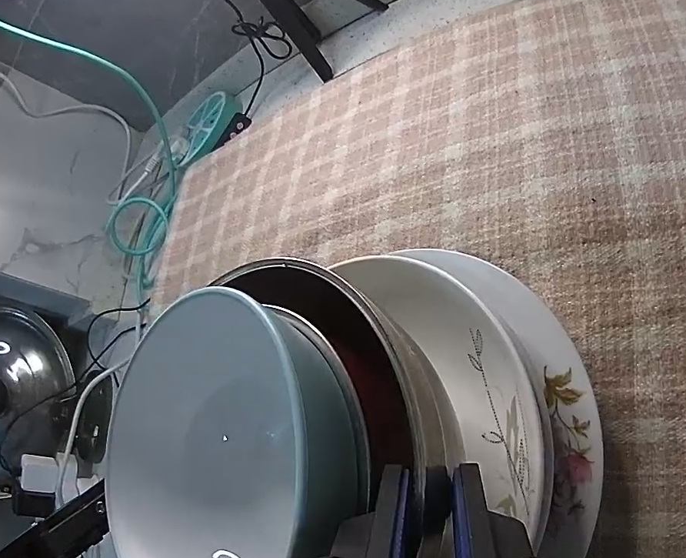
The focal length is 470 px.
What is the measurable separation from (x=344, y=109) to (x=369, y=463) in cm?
31.2

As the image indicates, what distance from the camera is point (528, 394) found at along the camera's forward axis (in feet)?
0.470

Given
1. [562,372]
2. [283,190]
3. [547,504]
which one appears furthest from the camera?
[283,190]

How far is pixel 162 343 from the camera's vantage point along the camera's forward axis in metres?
0.161

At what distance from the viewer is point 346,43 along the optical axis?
48.1 cm

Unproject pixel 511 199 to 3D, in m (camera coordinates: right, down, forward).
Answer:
(0.083, -0.042, 0.229)

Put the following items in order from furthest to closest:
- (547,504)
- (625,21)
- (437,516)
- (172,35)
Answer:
1. (172,35)
2. (625,21)
3. (547,504)
4. (437,516)

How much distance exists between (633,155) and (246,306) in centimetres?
18.7

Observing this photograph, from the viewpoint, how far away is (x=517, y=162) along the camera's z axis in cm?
23.4

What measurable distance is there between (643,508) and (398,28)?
1.476ft

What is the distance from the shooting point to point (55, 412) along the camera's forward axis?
62.5cm

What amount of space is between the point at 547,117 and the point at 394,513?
0.222 m

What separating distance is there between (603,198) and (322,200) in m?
0.192

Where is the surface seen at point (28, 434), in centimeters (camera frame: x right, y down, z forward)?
(-50.7, 21.0, 59.8)

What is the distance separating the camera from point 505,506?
5.83 inches

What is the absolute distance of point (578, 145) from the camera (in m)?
0.213

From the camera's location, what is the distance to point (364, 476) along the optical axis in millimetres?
114

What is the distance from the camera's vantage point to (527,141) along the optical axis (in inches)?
9.27

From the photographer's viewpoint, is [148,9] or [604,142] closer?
[604,142]

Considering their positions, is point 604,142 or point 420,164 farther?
point 420,164

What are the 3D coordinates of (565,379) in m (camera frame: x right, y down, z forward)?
(0.082, 0.036, 0.159)

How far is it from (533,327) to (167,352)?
0.137m
